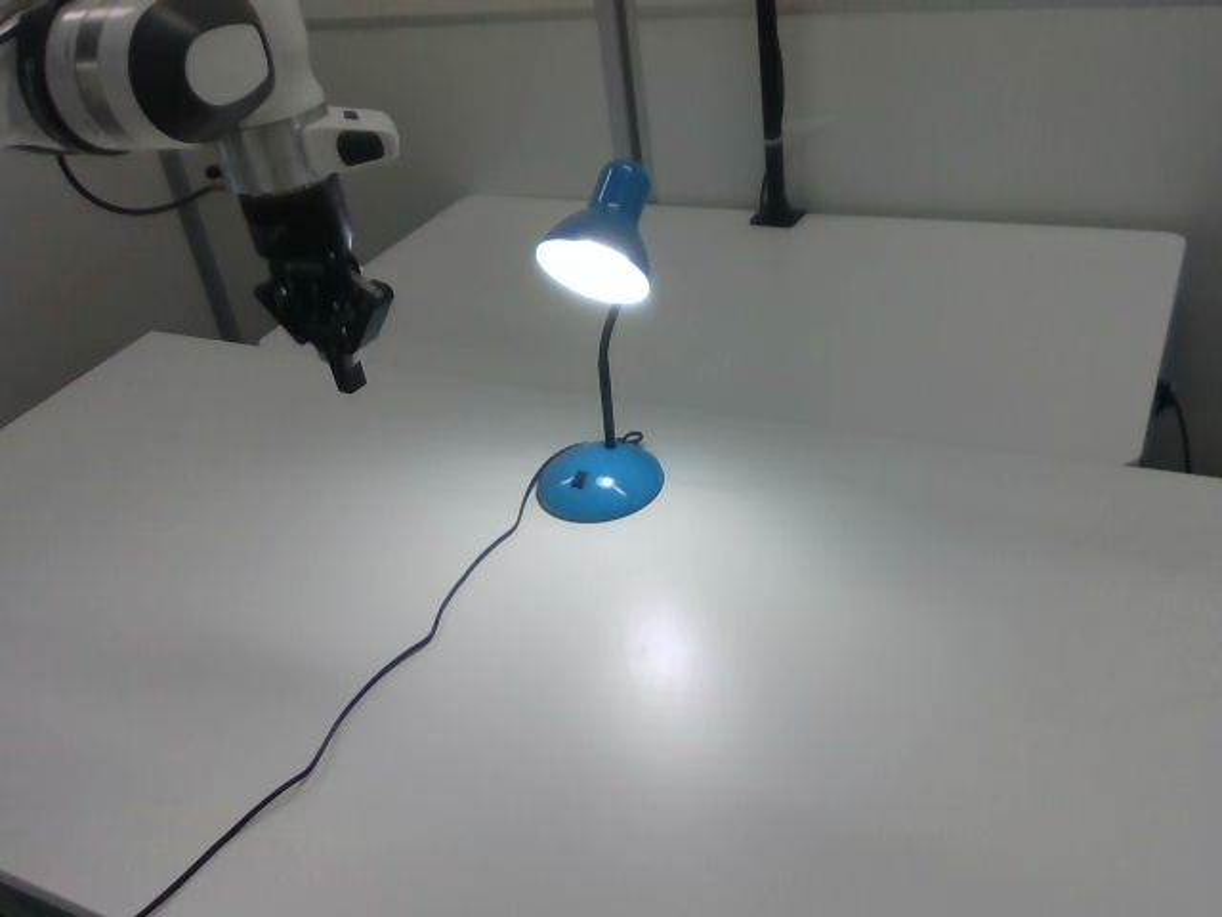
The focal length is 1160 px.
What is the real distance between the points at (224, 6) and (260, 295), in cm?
25.3
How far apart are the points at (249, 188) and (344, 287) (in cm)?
10.1
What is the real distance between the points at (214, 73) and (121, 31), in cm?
5.7
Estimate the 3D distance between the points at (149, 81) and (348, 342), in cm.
26.3
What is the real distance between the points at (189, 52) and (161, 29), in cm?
2.0
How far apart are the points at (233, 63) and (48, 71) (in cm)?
11.2
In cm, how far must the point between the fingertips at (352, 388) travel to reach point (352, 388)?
1.3
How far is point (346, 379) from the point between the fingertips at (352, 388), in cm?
2.1
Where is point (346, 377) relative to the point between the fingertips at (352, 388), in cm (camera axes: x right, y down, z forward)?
0.0, -0.8, -2.0
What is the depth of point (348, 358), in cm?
93.2
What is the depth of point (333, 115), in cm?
84.2
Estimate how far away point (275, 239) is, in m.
0.855
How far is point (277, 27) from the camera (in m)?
0.785
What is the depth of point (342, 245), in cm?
87.5
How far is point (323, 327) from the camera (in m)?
0.911
